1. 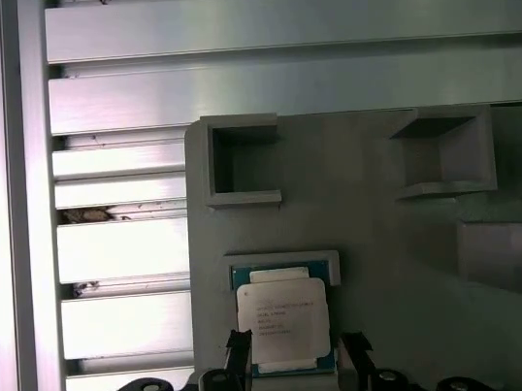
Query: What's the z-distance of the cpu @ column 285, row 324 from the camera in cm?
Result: 18.2 cm
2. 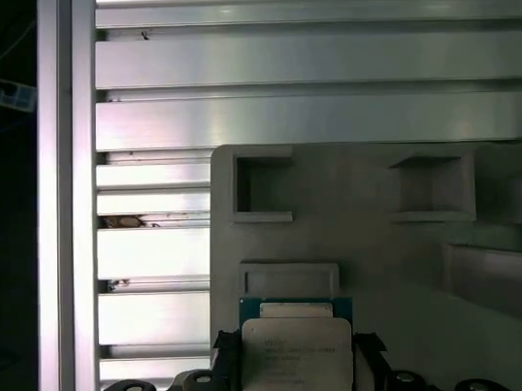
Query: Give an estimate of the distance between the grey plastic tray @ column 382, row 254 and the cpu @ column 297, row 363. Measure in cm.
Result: 10.9 cm
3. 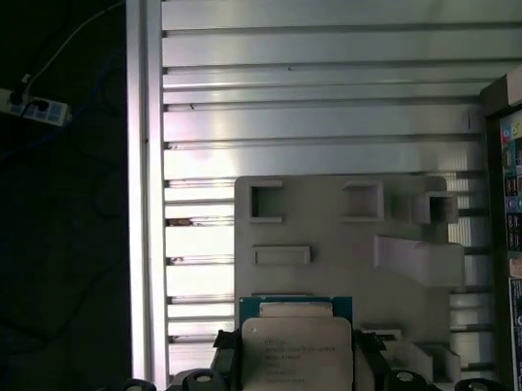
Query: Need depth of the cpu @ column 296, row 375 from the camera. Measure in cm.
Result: 14.0 cm
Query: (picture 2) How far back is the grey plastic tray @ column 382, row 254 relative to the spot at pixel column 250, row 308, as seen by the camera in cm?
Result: 8.2 cm
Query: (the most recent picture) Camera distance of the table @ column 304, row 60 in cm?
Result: 40.4 cm
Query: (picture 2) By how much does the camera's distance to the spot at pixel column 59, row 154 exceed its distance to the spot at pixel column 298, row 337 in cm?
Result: 10.3 cm
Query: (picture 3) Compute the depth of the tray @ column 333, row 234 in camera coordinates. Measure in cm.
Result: 38.5 cm
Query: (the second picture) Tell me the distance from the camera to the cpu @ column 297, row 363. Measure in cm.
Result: 14.1 cm
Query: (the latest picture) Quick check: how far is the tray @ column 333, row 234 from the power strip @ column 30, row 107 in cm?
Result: 120.7 cm
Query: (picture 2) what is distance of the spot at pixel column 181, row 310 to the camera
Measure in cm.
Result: 23.6 cm
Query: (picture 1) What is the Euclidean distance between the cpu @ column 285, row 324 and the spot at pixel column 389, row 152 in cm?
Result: 10.3 cm
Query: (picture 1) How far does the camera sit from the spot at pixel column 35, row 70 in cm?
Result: 21.3 cm
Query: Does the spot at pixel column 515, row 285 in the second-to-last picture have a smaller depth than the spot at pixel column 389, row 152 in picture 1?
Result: Yes
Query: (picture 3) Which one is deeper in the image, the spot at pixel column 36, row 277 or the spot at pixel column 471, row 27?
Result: The spot at pixel column 36, row 277
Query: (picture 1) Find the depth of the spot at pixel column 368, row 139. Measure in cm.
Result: 20.2 cm
